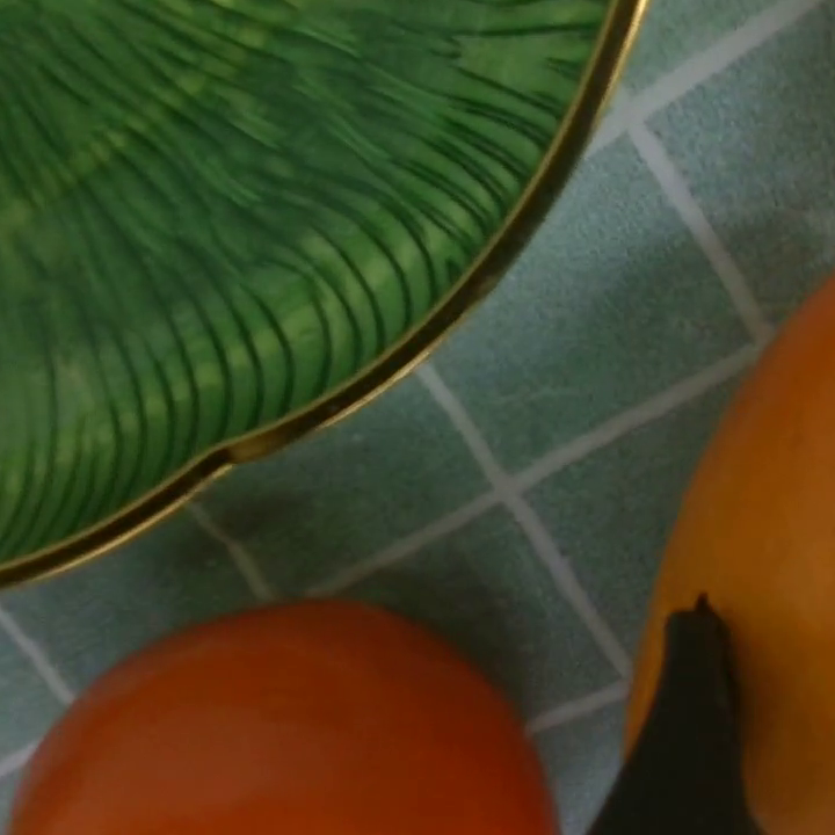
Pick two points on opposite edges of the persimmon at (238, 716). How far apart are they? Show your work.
Physical size ≈ 6.3 cm
Opposite edges: (65, 716), (516, 716)
Size in pixels = 516 - 65 = 451 px
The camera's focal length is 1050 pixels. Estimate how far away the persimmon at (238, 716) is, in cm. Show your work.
Distance from the camera = focal length * physical size / size in pixels = 1050 * 6.3 / 451 = 14.7 cm
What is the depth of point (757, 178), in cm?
15.3
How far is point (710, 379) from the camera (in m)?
0.16
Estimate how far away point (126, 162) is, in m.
0.16
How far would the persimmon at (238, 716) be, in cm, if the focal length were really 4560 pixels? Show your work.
Distance from the camera = focal length * physical size / size in pixels = 4560 * 6.3 / 451 = 63.7 cm
